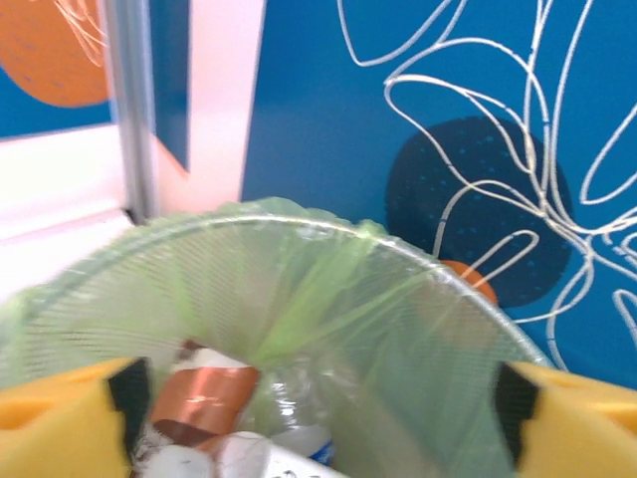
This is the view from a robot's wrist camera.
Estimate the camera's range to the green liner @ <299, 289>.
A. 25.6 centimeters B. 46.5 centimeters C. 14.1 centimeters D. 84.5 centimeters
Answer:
A
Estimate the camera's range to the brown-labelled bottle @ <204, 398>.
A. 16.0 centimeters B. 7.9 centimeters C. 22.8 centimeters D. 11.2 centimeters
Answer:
C
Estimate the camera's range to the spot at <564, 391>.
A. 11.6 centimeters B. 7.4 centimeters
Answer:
B
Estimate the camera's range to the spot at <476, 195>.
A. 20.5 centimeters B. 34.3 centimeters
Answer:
A
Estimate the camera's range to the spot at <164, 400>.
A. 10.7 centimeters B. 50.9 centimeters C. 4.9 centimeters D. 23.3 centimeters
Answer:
D
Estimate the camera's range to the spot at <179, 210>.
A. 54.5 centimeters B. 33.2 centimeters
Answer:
A
